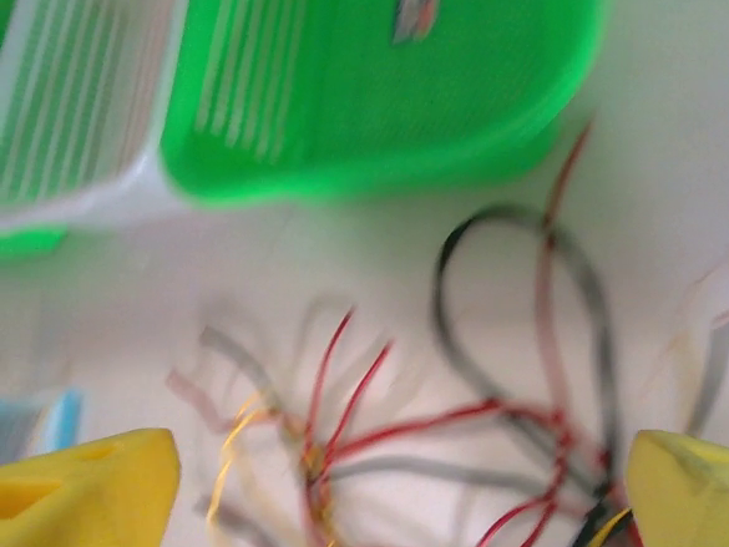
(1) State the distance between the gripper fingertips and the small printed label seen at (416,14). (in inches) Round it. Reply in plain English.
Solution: Measured at the fingertips, my distance to the small printed label seen at (416,14) is 14 inches.
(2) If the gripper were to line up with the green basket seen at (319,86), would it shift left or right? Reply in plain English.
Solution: Aligning the TCP with the green basket seen at (319,86) requires a shift to the left.
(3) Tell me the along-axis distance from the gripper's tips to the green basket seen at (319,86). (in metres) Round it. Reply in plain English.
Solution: Counting only the direction the gripper points, the green basket seen at (319,86) is ahead of the jaw tips by 0.34 metres.
